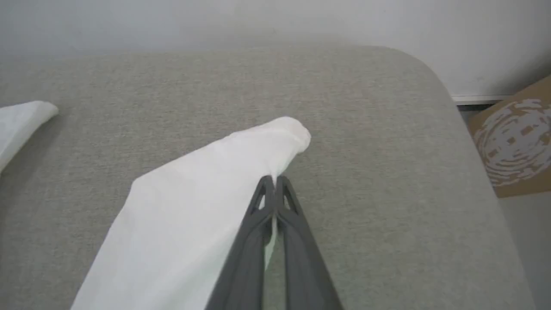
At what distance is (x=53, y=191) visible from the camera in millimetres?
146

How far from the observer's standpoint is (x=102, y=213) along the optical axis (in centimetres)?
14.4

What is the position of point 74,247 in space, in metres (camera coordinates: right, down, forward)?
(-0.131, 0.049, 0.133)

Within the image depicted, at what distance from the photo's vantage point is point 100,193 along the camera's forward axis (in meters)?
0.149

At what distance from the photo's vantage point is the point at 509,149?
530 mm

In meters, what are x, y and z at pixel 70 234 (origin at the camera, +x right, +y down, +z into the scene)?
(-0.136, 0.042, 0.136)

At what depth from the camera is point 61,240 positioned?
0.439 feet

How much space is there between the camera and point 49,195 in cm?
14.4

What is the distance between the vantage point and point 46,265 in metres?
0.127

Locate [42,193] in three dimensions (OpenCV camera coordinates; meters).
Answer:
(-0.166, 0.015, 0.145)

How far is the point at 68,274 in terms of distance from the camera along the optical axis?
0.415ft

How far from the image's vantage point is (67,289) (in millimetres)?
123
